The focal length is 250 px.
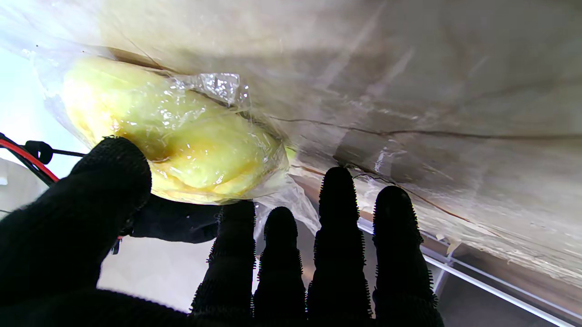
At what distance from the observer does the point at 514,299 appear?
39.6cm

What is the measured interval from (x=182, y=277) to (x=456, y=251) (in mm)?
660

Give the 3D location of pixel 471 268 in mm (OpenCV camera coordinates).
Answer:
(329, 171, 435)

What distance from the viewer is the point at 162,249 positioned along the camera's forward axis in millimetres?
758

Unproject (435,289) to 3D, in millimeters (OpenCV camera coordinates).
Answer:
(280, 220, 459)

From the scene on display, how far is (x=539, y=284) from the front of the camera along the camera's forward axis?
0.363 meters

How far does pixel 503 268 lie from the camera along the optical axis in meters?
0.393

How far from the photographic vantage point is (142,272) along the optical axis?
0.760 m

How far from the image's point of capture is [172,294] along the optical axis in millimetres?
684

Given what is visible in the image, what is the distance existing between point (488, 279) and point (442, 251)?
3.21 inches

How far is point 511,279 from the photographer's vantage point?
39.0 centimetres

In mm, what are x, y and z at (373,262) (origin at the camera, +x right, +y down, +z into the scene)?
(186, 190, 521)

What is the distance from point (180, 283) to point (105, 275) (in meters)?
0.352

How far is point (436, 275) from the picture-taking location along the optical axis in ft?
1.520

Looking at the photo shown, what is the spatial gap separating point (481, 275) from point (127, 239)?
97.5 cm

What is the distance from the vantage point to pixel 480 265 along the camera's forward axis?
0.420m
